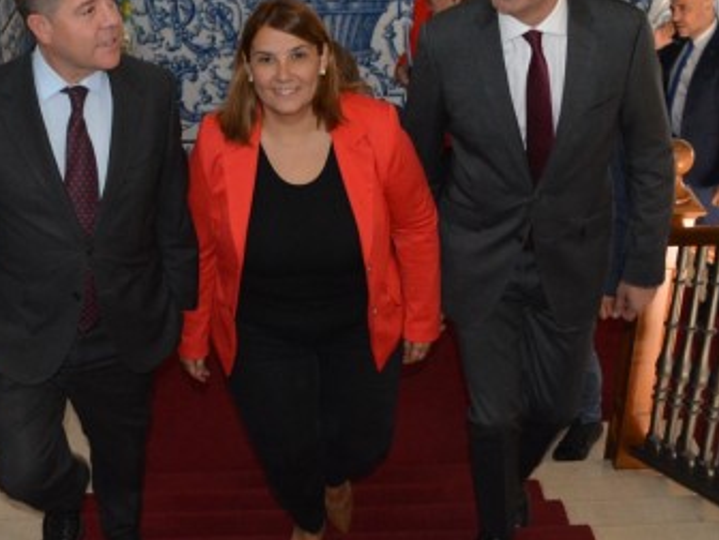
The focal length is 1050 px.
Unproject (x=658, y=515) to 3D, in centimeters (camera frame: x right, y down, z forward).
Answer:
(89, 74, 332)

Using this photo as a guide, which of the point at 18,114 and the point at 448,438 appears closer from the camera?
the point at 18,114

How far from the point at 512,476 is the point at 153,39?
3.63 meters

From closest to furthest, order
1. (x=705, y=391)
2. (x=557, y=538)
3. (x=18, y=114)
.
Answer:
(x=18, y=114), (x=557, y=538), (x=705, y=391)

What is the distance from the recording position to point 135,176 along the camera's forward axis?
239 cm

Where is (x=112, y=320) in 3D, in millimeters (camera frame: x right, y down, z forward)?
(-583, 119, 2433)

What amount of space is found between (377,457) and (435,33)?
3.55ft

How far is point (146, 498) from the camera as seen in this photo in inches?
140

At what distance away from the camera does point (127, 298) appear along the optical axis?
2435mm

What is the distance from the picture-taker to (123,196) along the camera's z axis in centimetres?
238

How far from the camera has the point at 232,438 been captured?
421 cm

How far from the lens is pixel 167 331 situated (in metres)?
2.56

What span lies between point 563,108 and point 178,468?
2286 mm

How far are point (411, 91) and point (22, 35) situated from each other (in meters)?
2.76

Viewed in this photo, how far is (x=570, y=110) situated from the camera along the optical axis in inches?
97.3

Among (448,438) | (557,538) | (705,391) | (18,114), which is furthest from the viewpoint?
(448,438)

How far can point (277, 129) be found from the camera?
249 cm

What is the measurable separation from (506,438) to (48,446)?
112 centimetres

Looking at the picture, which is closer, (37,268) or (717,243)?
(37,268)

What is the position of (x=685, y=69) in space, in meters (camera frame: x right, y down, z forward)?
(1.47, -0.91, 4.93)

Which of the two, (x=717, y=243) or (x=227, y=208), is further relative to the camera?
(x=717, y=243)

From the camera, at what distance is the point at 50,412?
252 cm

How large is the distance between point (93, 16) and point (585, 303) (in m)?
1.35
